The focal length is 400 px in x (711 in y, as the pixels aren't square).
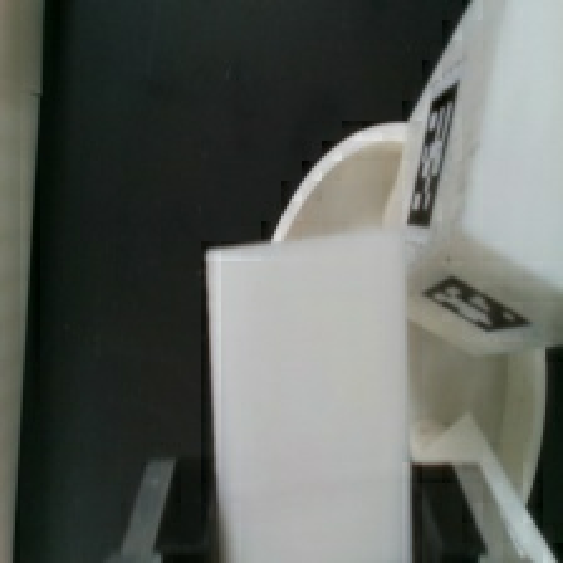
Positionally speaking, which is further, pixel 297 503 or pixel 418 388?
pixel 418 388

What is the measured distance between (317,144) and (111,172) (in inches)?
3.42

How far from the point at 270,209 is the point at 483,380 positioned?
92 millimetres

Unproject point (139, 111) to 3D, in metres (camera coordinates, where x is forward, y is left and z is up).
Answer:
(0.166, 0.061, 0.039)

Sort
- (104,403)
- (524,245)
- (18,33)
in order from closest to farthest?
(524,245) < (18,33) < (104,403)

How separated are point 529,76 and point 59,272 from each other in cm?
17.5

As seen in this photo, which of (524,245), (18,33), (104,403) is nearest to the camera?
(524,245)

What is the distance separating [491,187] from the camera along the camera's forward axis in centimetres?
7.1

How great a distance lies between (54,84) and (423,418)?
16.9 cm

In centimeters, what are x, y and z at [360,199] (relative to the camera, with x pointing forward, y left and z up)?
(15.4, -2.9, 1.7)

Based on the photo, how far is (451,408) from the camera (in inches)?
6.13

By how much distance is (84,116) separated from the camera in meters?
0.167

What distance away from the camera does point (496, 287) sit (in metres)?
0.085

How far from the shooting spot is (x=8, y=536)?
0.175 meters

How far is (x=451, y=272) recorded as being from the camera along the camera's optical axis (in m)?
0.090

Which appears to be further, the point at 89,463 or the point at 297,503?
the point at 89,463

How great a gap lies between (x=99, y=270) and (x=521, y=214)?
158 millimetres

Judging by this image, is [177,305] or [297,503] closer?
[297,503]

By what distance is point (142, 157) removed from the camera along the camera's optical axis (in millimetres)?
167

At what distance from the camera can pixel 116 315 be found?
0.564ft

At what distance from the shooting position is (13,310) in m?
0.164

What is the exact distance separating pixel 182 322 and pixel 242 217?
0.037 meters

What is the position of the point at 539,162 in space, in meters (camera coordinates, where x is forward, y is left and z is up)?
(0.071, -0.045, 0.012)
